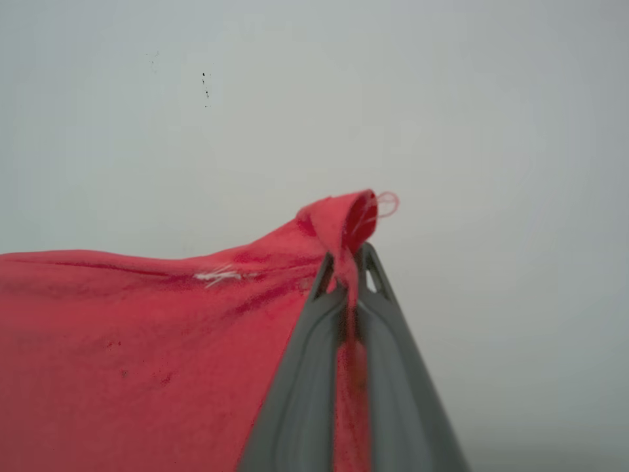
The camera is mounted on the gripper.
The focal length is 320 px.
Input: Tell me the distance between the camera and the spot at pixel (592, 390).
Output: 42.6 centimeters
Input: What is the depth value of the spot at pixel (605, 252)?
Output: 38.0 centimeters
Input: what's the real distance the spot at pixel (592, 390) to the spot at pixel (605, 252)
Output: 21.4 centimeters
